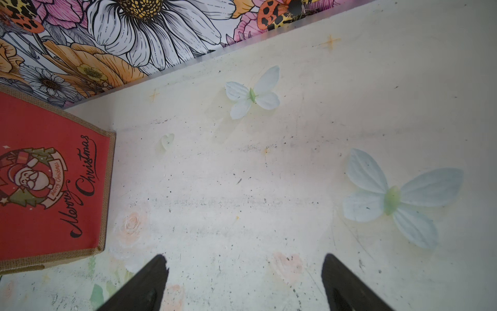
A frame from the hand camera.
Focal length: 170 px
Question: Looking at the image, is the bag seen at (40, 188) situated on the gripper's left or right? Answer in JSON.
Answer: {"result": "left"}

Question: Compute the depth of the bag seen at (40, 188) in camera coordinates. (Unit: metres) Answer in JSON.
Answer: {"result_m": 0.279}

